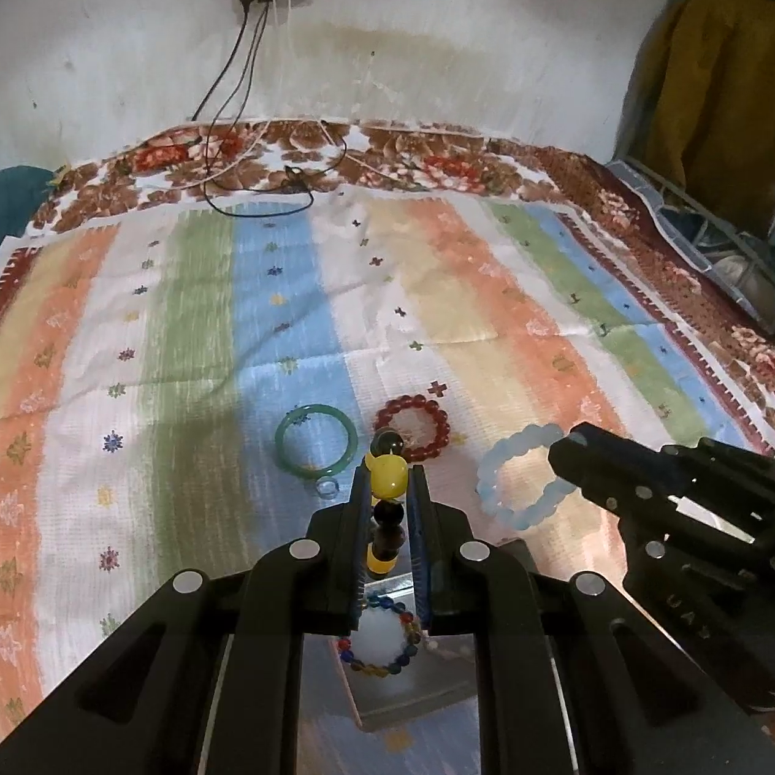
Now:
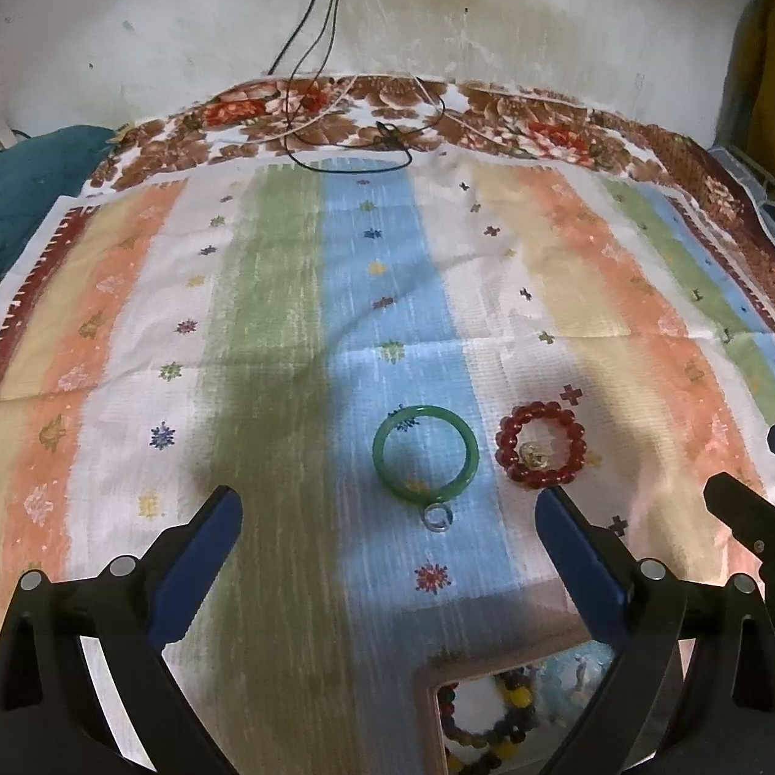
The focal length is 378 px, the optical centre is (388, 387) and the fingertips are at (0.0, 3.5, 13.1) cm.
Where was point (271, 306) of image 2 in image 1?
[194, 334]
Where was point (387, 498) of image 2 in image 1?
[288, 476]
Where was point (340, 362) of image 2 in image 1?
[248, 375]
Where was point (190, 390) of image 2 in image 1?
[132, 404]
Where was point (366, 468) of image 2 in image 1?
[271, 455]
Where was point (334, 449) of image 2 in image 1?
[245, 442]
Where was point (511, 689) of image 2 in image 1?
[404, 618]
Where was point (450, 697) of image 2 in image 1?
[346, 632]
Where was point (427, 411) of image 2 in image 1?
[316, 409]
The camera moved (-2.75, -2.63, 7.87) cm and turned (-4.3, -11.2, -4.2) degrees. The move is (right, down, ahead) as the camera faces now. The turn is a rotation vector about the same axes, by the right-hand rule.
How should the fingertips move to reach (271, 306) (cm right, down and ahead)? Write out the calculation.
Same point in image 1: (194, 334)
Lens distortion: too large to triangulate
Estimated depth: about 33.3 cm
Right of the camera: about -10.8 cm
Down from the camera: about -7.5 cm
Offset = (right, down, depth) - fingertips = (-10.8, -7.5, 33.3) - (0.0, 3.5, 13.1) = (-10.8, -11.0, 20.2) cm
Would the fingertips close on that exact spot? no
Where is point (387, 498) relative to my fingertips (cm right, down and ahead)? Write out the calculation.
Same point in image 1: (288, 476)
Lens distortion: small
Without the rotation = (288, 476) rotated by (4.3, 11.2, 4.2) degrees = (360, 440)
Parallax in y = 440 - 498 = -58 px
Pixels from centre = 440 - 387 = 53 px
Depth = (focal length * move down - pixels from centre * move ahead) / parallax = (378 * (-2.63) - 53 * 7.87) / (-58) = (-994.14 - 417.11) / (-58) = -1411.25 / (-58) = 24.3 cm
Right of the camera: about 0.0 cm
Down from the camera: about 7.3 cm
Offset = (right, down, depth) - fingertips = (0.0, 7.3, 24.3) - (0.0, 3.5, 13.1) = (0.0, 3.8, 11.2) cm
Would the fingertips close on that exact spot? no
